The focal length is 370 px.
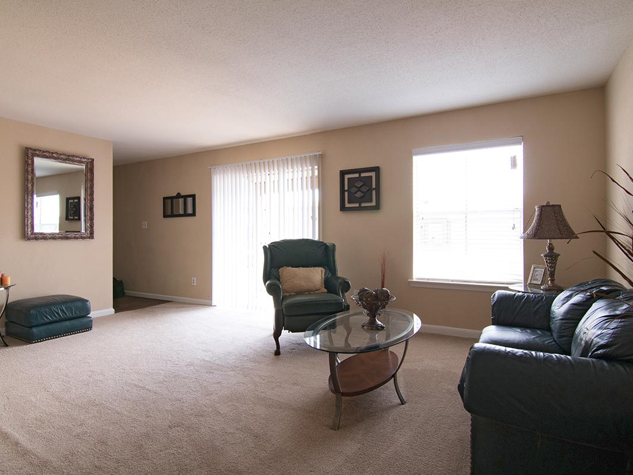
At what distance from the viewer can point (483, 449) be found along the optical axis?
1.51m

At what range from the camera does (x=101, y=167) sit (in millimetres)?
5249

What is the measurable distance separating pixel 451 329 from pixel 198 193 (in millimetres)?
4351

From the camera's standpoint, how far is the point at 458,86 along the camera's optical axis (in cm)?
341

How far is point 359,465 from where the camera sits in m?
1.78

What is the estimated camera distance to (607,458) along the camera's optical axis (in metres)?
1.31

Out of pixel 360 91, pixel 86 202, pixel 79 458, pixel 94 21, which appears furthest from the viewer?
pixel 86 202

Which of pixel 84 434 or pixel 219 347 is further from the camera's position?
pixel 219 347

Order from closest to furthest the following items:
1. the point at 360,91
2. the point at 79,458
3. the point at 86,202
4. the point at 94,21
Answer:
the point at 79,458, the point at 94,21, the point at 360,91, the point at 86,202

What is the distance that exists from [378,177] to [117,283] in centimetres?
516

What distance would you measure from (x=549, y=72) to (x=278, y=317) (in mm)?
3230

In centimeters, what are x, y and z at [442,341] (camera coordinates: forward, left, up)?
(383, -132, -109)

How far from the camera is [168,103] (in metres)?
3.83

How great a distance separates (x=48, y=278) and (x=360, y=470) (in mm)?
4671

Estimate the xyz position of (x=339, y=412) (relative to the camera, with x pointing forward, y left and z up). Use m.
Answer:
(2.13, -0.13, -1.02)

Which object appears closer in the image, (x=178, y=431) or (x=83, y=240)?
(x=178, y=431)

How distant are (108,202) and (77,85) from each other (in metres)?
2.31

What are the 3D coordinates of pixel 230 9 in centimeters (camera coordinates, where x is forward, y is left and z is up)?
(222, 52, 138)

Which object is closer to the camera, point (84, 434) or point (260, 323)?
point (84, 434)

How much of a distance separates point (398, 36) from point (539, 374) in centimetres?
225

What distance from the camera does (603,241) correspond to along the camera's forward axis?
3.43 meters

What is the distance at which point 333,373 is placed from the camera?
2111 millimetres

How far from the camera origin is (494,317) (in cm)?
284
